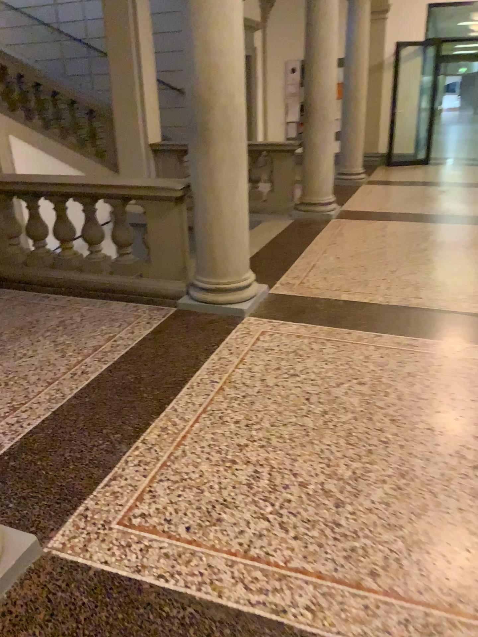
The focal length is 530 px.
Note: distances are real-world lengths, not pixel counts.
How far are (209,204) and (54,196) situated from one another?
4.55ft

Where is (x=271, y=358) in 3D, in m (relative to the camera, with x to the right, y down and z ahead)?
(0.19, 0.27, 3.08)

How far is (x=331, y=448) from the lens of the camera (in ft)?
7.54

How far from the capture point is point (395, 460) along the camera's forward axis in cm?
221

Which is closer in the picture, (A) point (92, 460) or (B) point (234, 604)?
(B) point (234, 604)

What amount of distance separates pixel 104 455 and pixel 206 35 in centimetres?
246

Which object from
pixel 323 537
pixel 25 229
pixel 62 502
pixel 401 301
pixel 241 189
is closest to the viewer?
pixel 323 537

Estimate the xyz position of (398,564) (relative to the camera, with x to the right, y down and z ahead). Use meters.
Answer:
(0.52, 0.82, 1.72)

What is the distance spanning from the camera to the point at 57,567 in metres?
1.75

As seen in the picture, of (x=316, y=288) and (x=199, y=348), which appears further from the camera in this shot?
(x=316, y=288)

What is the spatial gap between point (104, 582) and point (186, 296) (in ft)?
7.96

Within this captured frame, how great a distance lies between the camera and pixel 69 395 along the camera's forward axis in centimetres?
276

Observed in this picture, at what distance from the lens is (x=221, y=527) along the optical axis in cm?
189

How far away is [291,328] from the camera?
11.3 feet

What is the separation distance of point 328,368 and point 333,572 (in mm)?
1379

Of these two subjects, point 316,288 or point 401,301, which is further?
point 316,288

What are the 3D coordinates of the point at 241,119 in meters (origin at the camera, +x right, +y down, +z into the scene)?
(0.02, -1.24, 3.43)

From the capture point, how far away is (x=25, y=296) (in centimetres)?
425

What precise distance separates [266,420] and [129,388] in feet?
2.56

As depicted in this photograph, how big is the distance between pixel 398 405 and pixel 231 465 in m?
0.92

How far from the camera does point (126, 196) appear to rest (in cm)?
395

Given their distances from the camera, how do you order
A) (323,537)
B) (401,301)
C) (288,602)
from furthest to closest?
(401,301) → (323,537) → (288,602)

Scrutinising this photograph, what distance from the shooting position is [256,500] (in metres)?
2.01
